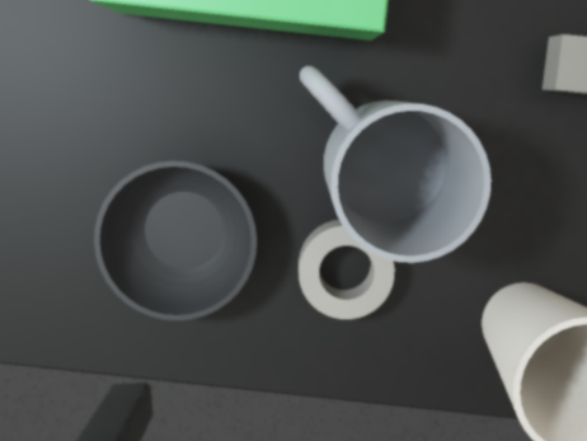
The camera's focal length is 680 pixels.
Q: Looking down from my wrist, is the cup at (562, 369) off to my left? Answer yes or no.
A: No
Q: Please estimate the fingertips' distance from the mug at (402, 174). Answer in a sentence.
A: The mug at (402, 174) sits 26.5 centimeters from the gripper's fingertips.
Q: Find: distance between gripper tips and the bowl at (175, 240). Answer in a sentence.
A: The distance separating the bowl at (175, 240) from the fingertips is 27.7 centimeters.
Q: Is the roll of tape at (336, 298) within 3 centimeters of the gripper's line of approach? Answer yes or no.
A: No
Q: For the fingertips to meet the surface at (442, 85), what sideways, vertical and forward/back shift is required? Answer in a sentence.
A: Getting the fingertips onto the surface at (442, 85) requires moving 6.3 centimeters right, 5.9 centimeters up and 26.7 centimeters forward.
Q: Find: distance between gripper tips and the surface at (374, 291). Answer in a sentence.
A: Right now, the surface at (374, 291) is 25.4 centimeters from the gripper tips.
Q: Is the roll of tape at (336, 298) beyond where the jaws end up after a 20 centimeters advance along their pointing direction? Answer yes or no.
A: Yes
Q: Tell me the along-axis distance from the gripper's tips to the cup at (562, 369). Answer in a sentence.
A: Depth-wise, along the approach, the cup at (562, 369) lies in front of the fingers by 24.2 centimeters.
